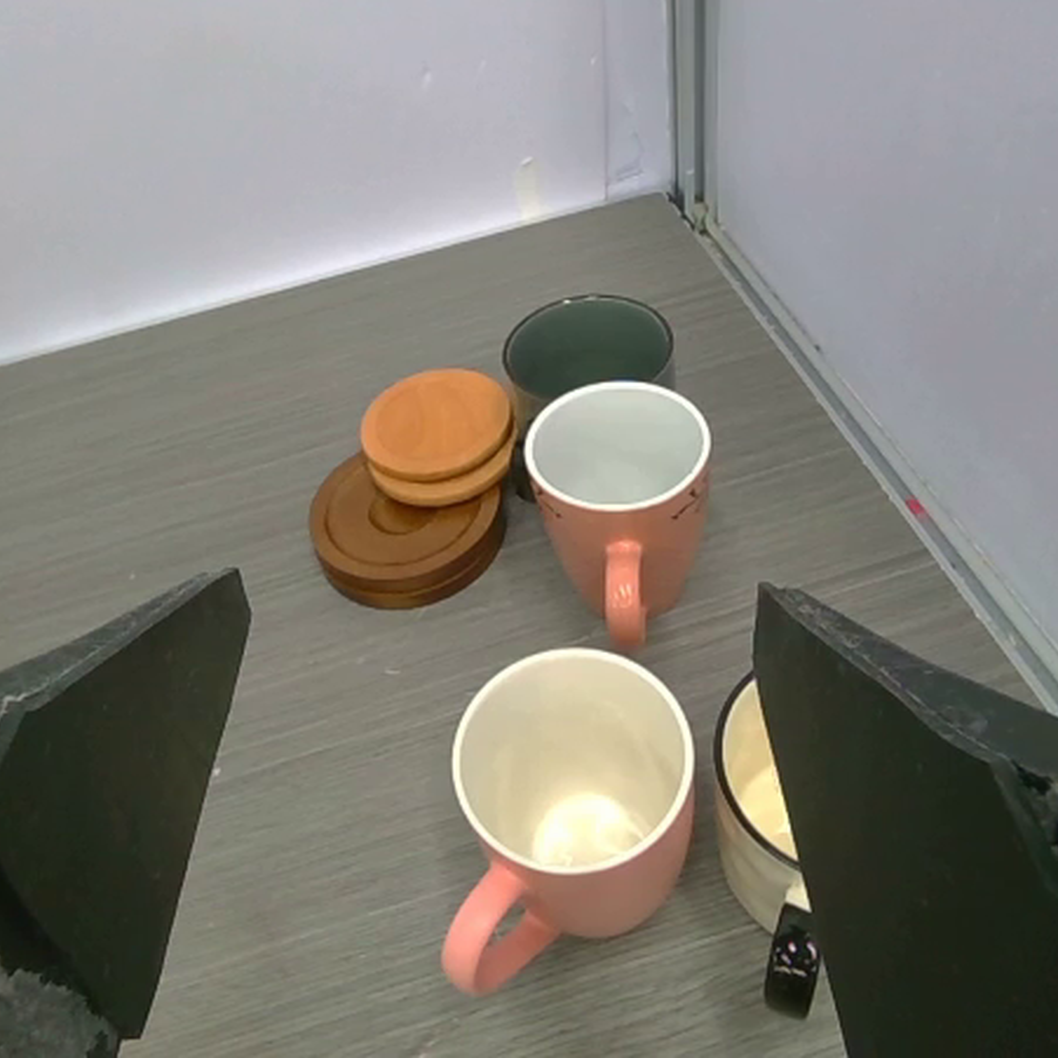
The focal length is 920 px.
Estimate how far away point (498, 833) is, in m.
0.33
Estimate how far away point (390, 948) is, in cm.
37.2
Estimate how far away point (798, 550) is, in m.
0.48
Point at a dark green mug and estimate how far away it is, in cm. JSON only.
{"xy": [582, 341], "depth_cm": 51.2}
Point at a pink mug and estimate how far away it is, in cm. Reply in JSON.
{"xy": [571, 747], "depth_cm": 36.1}
